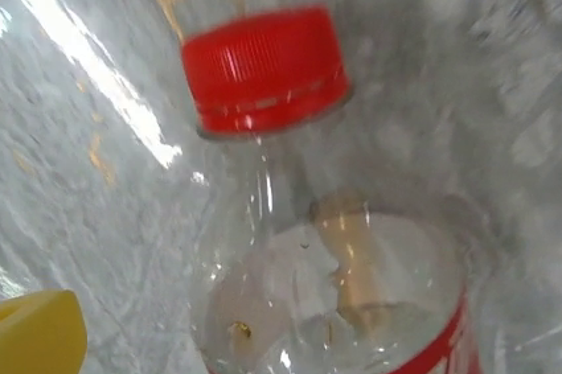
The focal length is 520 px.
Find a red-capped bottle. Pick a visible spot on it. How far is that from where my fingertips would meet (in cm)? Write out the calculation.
Where the fingertips would meet: at (338, 309), depth ≈ 9.3 cm
Red-capped bottle: at (332, 317), depth ≈ 9.7 cm
Ahead = object depth - fingertip depth = 9.7 - 9.3 = 0.4 cm
Right of the fingertips ≈ -0.1 cm
Down from the fingertips ≈ 0.3 cm
Distance = √(ahead² + right² + down²) = √(0.4² + (-0.1)² + 0.3²) = 0.5 cm
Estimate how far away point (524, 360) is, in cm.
16.6
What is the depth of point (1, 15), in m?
0.127
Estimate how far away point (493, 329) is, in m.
0.162
